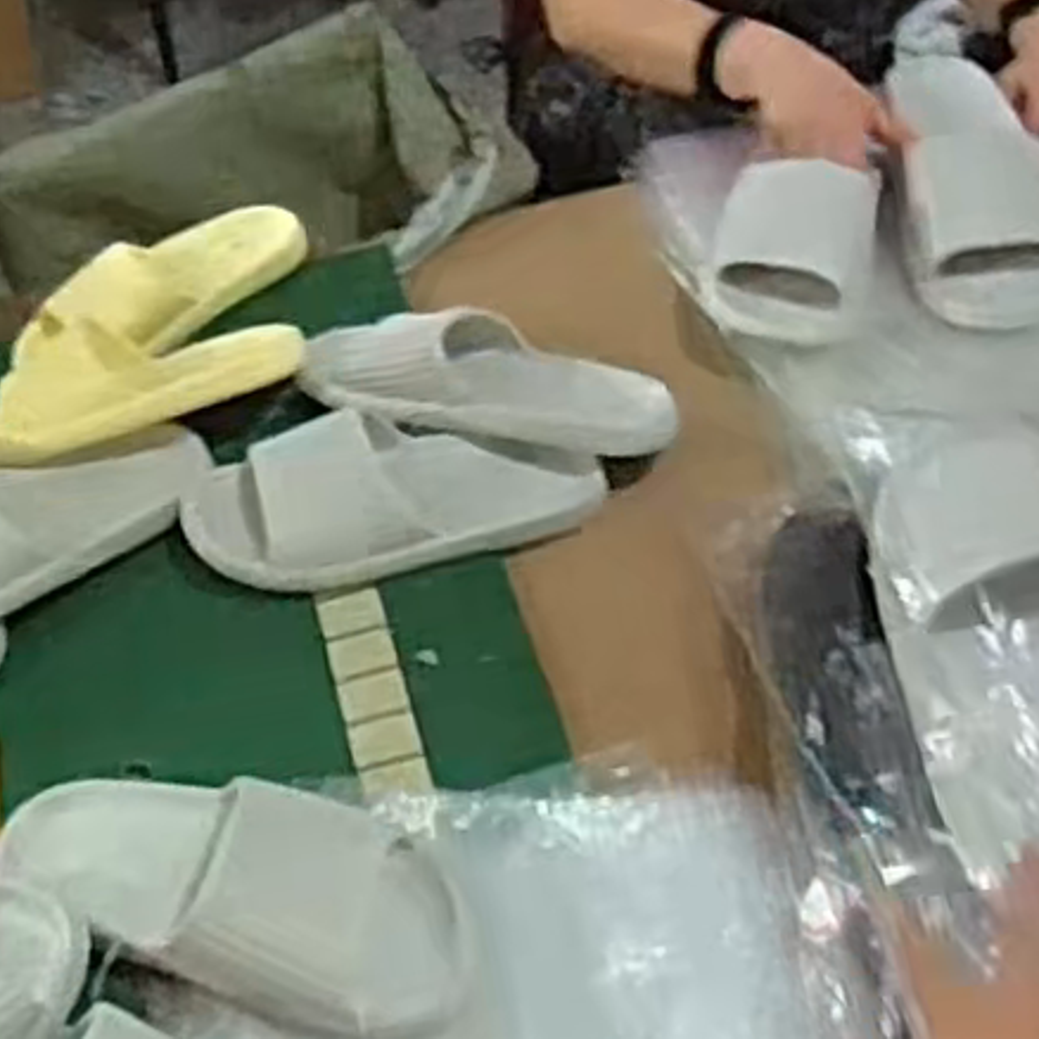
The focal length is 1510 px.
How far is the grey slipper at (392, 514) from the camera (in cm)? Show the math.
Edge pixels: (201, 560), (600, 463)
Real size across the line of sight ≈ 25.8 cm
Size in pixels = sqrt((600 - 201)^2 + (560 - 463)^2) = 411 px
Depth = focal length * real size / size in pixels = 1510 * 25.8 / 411 = 94.8 cm
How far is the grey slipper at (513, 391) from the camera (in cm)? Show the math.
Edge pixels: (306, 344), (677, 406)
Real size across the line of sight ≈ 25.2 cm
Size in pixels = sqrt((677 - 306)^2 + (406 - 344)^2) = 376 px
Depth = focal length * real size / size in pixels = 1510 * 25.2 / 376 = 101.2 cm
